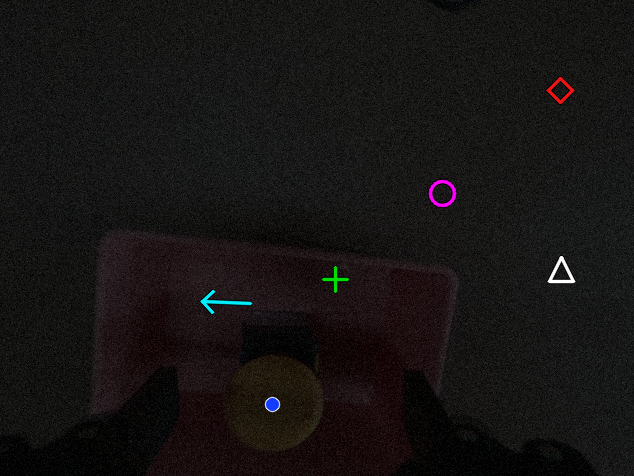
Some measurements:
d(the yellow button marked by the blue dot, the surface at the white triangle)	20.0 centimeters
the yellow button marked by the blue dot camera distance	14.9 centimeters
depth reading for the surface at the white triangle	24.1 centimeters
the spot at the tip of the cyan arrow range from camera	22.2 centimeters
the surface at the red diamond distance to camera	22.9 centimeters
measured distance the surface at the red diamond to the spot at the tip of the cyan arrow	24.7 centimeters
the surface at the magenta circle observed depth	22.9 centimeters
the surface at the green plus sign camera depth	22.8 centimeters
